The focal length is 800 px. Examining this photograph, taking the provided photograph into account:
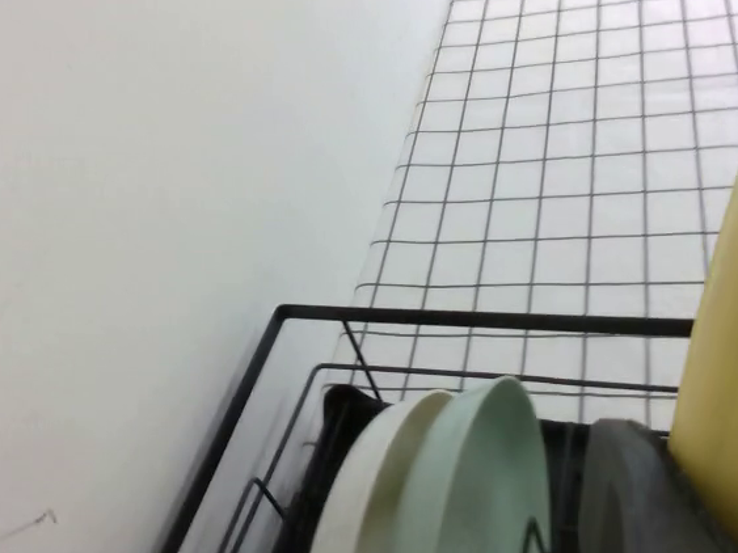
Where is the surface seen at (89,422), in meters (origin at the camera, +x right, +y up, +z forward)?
(-0.111, -0.058, 0.320)

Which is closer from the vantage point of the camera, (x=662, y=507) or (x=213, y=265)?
(x=662, y=507)

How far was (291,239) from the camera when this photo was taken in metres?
0.49

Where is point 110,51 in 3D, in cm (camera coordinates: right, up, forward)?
(-10.2, 8.9, 31.7)

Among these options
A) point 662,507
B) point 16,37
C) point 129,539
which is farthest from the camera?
point 129,539

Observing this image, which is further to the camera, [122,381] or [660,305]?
[660,305]

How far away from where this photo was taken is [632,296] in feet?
1.79

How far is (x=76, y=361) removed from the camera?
0.31 meters

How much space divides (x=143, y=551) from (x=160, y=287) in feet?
0.40

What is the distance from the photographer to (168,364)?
36.8 centimetres

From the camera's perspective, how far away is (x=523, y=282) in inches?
22.83

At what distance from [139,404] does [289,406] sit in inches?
6.34

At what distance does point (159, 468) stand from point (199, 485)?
2.4 centimetres

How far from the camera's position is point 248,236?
0.43m

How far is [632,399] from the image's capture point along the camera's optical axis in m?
0.51

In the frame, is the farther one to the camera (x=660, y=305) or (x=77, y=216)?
(x=660, y=305)

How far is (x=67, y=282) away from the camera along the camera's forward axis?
0.30 meters

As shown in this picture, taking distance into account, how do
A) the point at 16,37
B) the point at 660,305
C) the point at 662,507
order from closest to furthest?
1. the point at 662,507
2. the point at 16,37
3. the point at 660,305

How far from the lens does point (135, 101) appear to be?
0.33 meters

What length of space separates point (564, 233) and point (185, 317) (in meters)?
0.33

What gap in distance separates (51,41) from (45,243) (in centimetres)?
7.2

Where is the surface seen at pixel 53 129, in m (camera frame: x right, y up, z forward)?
(-0.114, 0.053, 0.290)

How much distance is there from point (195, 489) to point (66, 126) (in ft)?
0.59
